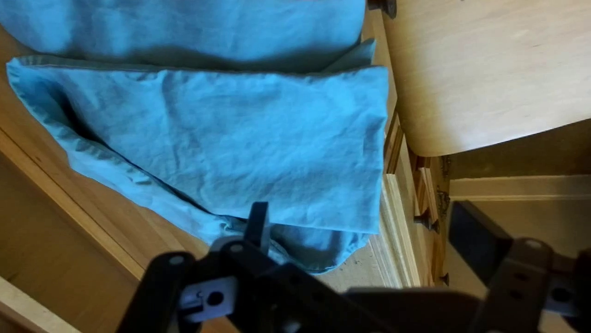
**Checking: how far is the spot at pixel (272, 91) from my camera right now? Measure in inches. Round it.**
9 in.

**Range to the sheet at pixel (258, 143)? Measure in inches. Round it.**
I'd estimate 10 in.

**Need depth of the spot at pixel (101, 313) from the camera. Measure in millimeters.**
Its depth is about 563 mm.

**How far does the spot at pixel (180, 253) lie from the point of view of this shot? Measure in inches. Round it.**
Roughly 4 in.

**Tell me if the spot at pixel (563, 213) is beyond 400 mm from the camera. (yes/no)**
Yes

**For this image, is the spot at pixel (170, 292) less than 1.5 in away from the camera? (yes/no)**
No

